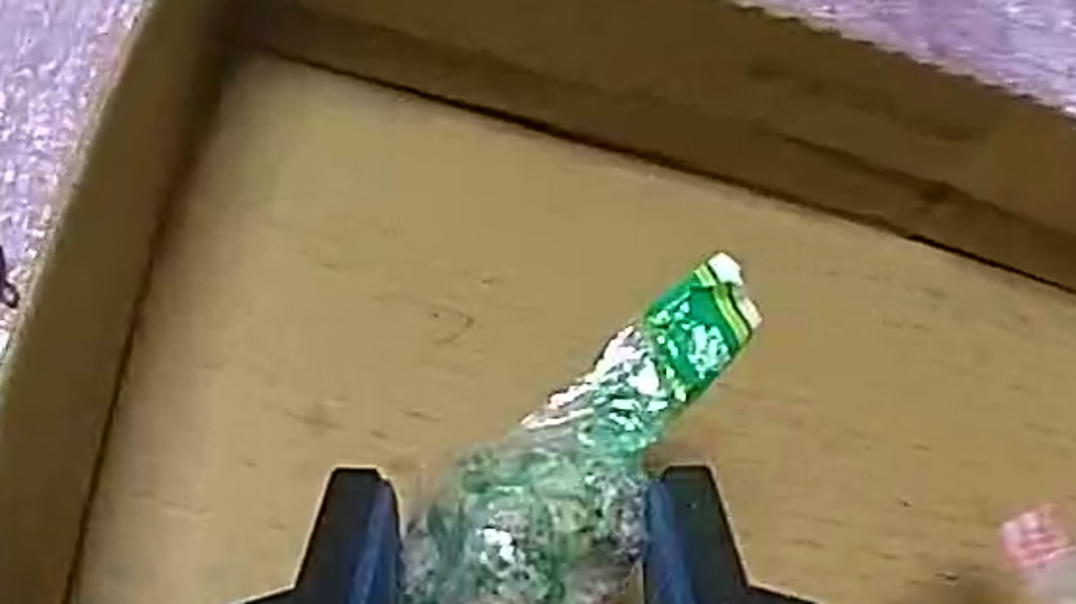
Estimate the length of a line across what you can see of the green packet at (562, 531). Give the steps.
Actual size ≈ 2.1 cm
Endpoints: (477, 445), (620, 589)
Size in the image = √((620 - 477)² + (589 - 445)²) = 203 px
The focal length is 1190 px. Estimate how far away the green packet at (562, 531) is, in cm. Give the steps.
Distance = focal length × actual size / size in the image = 1190 × 2.1 / 203 = 12.3 cm
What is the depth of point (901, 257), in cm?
20.7
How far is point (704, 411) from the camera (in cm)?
17.7
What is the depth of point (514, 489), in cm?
11.5
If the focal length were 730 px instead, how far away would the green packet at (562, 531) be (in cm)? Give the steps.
Distance = focal length × actual size / size in the image = 730 × 2.1 / 203 = 7.6 cm
